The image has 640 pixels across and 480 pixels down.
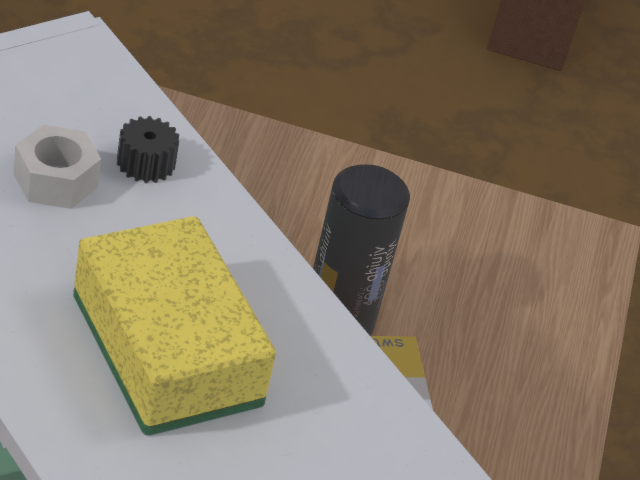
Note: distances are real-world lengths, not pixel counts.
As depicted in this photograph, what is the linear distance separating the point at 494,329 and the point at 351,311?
0.127 meters

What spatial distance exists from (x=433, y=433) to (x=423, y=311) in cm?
47.8

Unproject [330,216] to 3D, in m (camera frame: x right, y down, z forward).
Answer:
(0.007, -0.016, 1.255)

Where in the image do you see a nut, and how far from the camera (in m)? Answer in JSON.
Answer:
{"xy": [54, 179], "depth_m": 0.943}

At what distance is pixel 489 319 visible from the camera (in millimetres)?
1369

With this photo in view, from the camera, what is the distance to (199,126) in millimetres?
1470

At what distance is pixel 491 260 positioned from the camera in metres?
1.415

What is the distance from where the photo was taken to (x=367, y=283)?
1277mm

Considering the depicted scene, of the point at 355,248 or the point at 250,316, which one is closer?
the point at 250,316

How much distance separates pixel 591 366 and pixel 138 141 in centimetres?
50.0

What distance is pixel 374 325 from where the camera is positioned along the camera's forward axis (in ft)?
4.354

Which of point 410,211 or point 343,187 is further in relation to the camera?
point 410,211

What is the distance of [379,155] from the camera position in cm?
148.2

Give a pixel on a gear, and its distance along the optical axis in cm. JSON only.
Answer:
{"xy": [147, 149], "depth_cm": 96.9}

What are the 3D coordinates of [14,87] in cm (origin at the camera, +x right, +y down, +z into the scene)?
(-16.7, -8.4, 101.7)

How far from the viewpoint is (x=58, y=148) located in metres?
0.970

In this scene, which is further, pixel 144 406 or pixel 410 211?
pixel 410 211

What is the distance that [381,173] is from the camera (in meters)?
1.260

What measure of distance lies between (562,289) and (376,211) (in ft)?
0.764
